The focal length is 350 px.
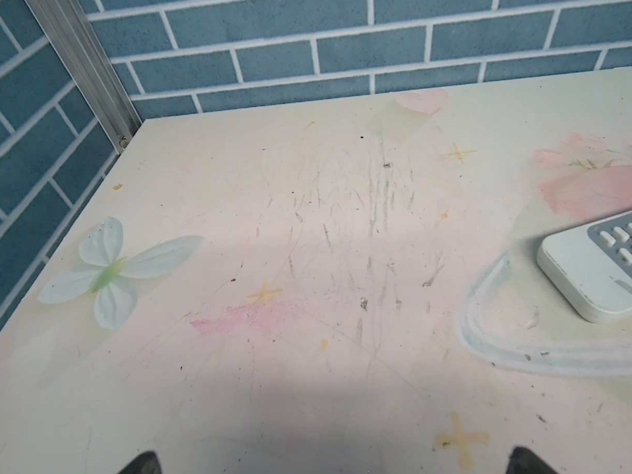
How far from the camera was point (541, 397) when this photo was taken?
0.530 feet

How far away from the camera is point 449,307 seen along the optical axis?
0.664 feet

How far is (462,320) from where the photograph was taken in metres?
0.196

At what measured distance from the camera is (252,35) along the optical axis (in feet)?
1.313

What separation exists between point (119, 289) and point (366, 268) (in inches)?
7.02

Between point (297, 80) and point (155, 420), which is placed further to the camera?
point (297, 80)

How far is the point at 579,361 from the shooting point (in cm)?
17.0

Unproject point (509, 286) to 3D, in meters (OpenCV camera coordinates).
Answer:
(0.117, 0.029, 0.205)

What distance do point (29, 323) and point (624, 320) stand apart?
1.235ft

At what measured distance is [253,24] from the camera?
393mm

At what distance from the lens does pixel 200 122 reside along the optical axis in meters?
0.409

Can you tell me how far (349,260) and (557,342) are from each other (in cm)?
12.8

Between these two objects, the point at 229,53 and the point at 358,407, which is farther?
the point at 229,53

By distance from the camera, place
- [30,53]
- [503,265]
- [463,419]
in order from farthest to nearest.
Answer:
1. [30,53]
2. [503,265]
3. [463,419]

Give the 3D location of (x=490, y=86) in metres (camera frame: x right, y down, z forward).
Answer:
(0.182, -0.145, 0.366)

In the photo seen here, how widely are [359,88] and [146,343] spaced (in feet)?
1.127

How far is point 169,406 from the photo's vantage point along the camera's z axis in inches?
7.56

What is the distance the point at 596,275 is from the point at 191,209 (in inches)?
11.48

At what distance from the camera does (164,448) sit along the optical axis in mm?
176

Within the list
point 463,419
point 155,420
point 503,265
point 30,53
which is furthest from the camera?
point 30,53

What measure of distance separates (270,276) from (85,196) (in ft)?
0.984

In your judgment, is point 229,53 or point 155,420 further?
point 229,53

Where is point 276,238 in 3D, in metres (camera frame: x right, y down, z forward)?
(-0.029, 0.002, 0.266)
